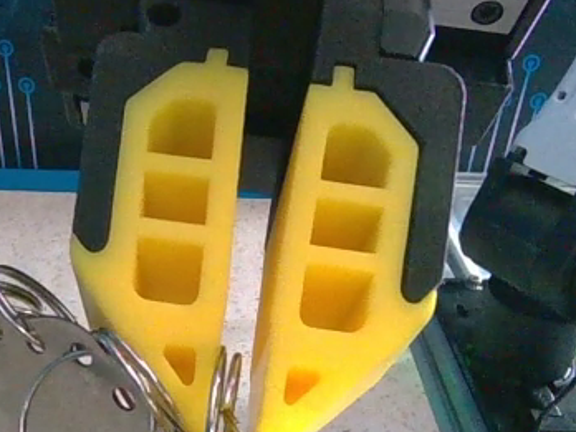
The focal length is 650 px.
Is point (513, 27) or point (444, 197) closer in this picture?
point (444, 197)

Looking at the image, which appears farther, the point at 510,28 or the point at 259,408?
the point at 510,28

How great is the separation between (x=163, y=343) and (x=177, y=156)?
3.4cm

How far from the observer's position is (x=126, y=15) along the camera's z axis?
0.124m

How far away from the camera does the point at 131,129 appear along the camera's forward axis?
10.4 cm

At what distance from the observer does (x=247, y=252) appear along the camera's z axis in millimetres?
568

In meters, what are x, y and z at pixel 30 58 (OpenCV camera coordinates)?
(-0.265, -0.163, 0.639)

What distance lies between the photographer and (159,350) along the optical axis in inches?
3.83

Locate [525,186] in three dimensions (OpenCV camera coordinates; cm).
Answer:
(13.4, -1.7, 39.0)

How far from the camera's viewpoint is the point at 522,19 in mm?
138

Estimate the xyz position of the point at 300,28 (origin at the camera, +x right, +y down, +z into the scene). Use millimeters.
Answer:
(2, -35, 124)

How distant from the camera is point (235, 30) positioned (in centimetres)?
11.4

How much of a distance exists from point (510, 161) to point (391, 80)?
0.308m

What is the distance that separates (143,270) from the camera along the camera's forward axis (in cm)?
10.4

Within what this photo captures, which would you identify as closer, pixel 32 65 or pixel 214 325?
pixel 214 325

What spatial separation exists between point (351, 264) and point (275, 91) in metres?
0.050

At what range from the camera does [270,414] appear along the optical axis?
0.097 meters

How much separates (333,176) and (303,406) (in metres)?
0.040

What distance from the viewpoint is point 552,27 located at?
2.213 feet

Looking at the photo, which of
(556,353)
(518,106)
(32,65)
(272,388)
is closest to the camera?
(272,388)

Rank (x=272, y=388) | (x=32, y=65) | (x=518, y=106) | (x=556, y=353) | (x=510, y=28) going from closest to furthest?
(x=272, y=388), (x=510, y=28), (x=556, y=353), (x=32, y=65), (x=518, y=106)
